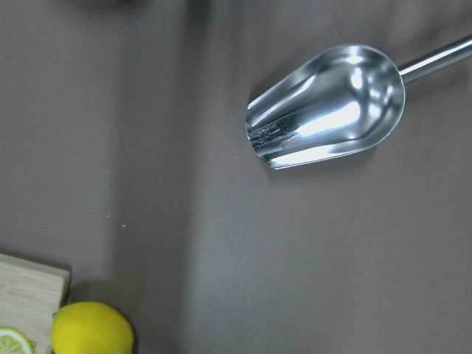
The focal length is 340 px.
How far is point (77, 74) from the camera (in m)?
0.354
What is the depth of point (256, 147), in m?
0.351
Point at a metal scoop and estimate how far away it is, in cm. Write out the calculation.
Location: (340, 103)
Endpoints: (335, 47), (388, 134)
Size in pixels = √((388 - 335)² + (134 - 47)²) = 102 px
True size ≈ 9.2 cm
Depth = focal length · true size / size in pixels = 340 · 9.2 / 102 = 30.7 cm
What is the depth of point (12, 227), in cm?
38.1
